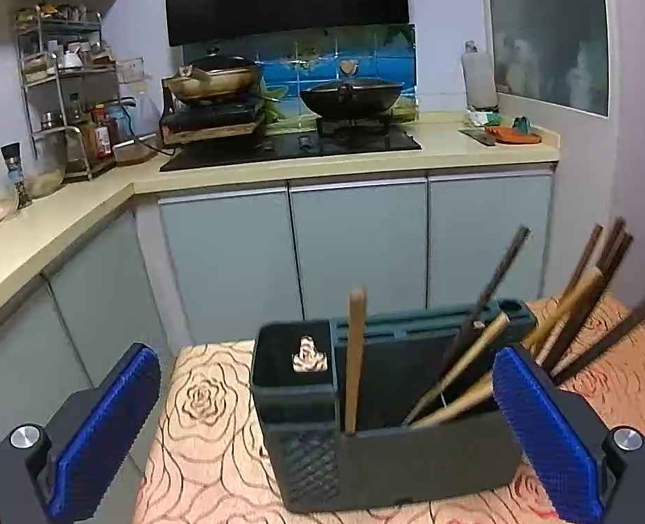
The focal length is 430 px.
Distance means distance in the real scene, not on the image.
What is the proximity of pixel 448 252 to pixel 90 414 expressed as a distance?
116.7cm

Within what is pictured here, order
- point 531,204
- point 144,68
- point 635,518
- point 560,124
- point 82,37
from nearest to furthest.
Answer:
1. point 635,518
2. point 560,124
3. point 531,204
4. point 82,37
5. point 144,68

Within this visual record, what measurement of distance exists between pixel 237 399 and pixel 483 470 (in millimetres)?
288

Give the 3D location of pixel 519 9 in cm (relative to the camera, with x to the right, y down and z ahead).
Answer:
(64.0, -80.2, 109.2)

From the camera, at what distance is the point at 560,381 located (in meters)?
0.265

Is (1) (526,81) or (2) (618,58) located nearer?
(2) (618,58)

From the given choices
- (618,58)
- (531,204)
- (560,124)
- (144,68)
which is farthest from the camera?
(144,68)

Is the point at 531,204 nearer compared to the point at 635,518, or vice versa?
the point at 635,518

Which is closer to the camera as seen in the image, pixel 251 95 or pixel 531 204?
pixel 531 204

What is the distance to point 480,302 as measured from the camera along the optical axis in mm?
283

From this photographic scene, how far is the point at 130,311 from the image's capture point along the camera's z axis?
1067mm

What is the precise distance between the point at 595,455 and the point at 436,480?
288 mm

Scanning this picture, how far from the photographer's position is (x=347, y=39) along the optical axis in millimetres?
1407

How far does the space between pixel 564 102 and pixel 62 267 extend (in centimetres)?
128.9

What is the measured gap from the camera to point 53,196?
1.057 meters

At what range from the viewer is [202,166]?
1133 mm

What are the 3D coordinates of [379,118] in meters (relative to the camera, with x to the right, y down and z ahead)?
(0.193, -0.481, 1.371)

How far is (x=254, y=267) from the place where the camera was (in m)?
1.191

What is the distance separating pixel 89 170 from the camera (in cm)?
113.8

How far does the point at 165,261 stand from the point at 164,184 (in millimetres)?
235

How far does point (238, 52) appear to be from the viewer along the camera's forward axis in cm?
142.6

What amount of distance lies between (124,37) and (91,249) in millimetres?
1007

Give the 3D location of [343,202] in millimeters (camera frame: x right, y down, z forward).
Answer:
(55, -156, 1106)
